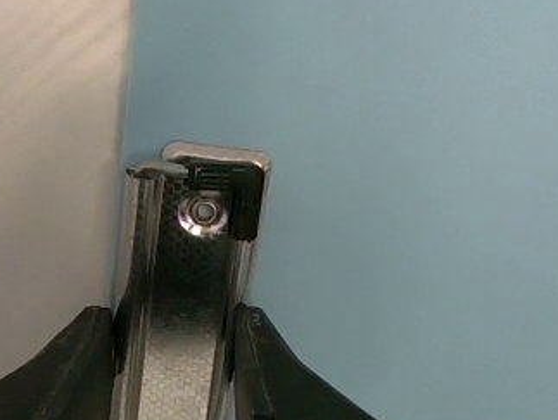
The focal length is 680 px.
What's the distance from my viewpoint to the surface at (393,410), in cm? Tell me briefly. The surface at (393,410) appears at a camera distance of 16.0 cm.
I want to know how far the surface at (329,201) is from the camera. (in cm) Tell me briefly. The surface at (329,201) appears at a camera distance of 14.2 cm.
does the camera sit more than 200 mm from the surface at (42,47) no
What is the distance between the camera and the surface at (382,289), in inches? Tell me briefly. The camera sees the surface at (382,289) at a depth of 5.9 in.
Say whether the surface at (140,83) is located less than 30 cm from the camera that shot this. yes
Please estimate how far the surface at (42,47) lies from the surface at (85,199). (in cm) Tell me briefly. Measured in 3D, the distance from the surface at (42,47) to the surface at (85,199) is 3.1 cm.
